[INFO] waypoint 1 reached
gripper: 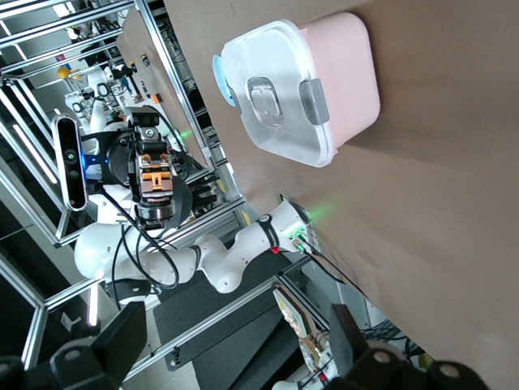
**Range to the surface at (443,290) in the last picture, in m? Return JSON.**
{"estimate_m": 0.636}

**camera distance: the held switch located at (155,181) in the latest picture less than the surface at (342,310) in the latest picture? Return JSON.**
{"estimate": false}

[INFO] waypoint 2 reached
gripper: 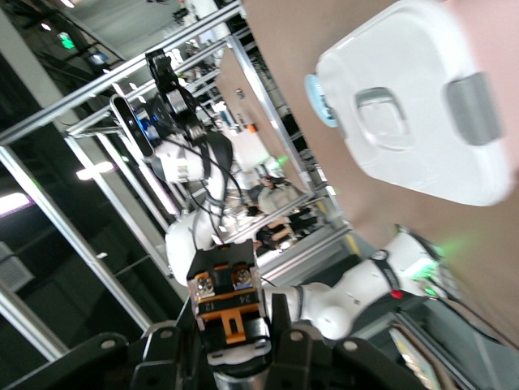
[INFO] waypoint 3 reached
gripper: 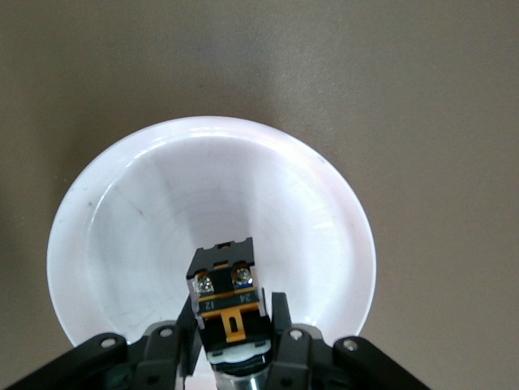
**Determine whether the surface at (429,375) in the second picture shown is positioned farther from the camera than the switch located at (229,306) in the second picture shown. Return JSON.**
{"estimate": true}

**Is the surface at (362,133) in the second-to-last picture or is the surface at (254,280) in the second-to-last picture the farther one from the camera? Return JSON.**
{"estimate": "surface at (362,133) in the second-to-last picture"}

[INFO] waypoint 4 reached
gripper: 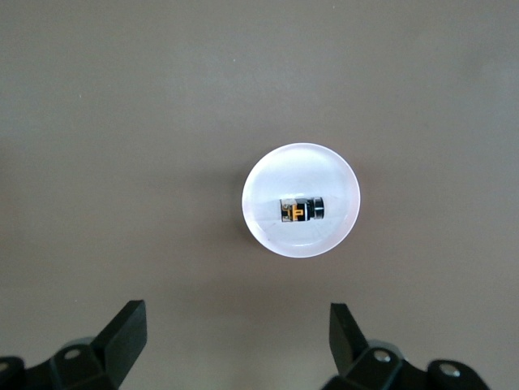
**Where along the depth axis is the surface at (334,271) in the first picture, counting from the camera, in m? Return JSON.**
{"estimate_m": 1.116}

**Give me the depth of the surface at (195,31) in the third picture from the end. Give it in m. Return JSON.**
{"estimate_m": 1.325}

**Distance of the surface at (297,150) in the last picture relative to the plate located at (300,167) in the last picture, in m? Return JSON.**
{"estimate_m": 0.027}

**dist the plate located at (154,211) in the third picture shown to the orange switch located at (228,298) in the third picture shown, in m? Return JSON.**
{"estimate_m": 0.080}

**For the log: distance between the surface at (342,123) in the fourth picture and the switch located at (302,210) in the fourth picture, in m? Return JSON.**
{"estimate_m": 0.147}

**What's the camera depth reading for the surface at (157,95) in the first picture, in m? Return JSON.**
{"estimate_m": 2.882}

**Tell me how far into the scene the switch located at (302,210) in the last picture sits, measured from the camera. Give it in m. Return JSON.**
{"estimate_m": 0.474}

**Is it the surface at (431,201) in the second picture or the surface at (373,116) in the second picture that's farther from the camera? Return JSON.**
{"estimate": "surface at (431,201) in the second picture"}

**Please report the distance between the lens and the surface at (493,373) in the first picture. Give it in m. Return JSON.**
{"estimate_m": 0.619}

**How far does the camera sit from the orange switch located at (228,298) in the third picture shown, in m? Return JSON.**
{"estimate_m": 0.122}

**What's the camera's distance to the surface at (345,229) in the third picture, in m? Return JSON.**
{"estimate_m": 0.183}

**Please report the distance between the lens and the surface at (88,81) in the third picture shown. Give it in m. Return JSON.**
{"estimate_m": 0.166}

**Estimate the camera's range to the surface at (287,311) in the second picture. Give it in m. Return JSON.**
{"estimate_m": 0.137}

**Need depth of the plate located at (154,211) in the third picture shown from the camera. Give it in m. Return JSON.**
{"estimate_m": 0.177}

